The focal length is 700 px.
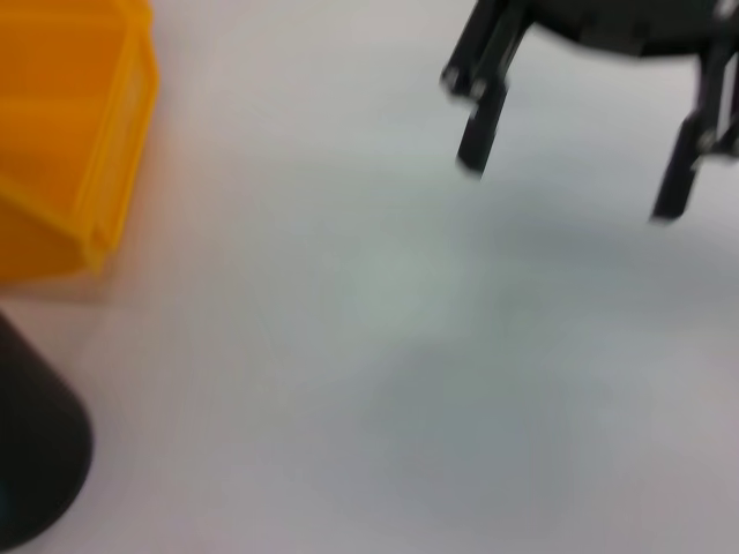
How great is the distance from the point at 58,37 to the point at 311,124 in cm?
13.3

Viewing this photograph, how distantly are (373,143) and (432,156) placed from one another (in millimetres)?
33

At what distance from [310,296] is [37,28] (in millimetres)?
187

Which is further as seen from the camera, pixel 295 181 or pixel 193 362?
pixel 295 181

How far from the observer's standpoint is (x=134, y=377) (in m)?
0.31

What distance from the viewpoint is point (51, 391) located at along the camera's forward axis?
24.8 cm

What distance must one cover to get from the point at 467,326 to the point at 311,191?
10.9 cm

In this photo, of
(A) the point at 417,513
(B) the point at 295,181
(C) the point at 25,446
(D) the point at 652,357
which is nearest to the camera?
(C) the point at 25,446

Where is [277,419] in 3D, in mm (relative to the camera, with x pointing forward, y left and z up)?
(303, 36, -60)

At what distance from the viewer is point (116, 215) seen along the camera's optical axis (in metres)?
0.31

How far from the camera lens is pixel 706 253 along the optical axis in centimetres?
36.0

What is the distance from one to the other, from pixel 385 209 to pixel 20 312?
0.591 ft

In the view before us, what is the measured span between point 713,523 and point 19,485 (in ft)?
0.87

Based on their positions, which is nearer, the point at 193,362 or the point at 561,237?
the point at 193,362

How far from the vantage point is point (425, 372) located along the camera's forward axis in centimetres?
31.8

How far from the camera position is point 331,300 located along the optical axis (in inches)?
13.18

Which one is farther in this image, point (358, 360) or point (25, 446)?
point (358, 360)

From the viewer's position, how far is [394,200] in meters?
0.37

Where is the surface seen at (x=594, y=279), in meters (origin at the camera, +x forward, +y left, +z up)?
(0.348, -0.115, 0.000)

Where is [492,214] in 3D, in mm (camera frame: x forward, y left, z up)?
(367, -68, 34)

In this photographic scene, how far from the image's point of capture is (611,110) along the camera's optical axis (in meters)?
0.41

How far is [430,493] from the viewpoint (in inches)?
11.41

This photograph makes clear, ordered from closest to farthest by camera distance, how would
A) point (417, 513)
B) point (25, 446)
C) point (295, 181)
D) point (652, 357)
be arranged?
point (25, 446)
point (417, 513)
point (652, 357)
point (295, 181)
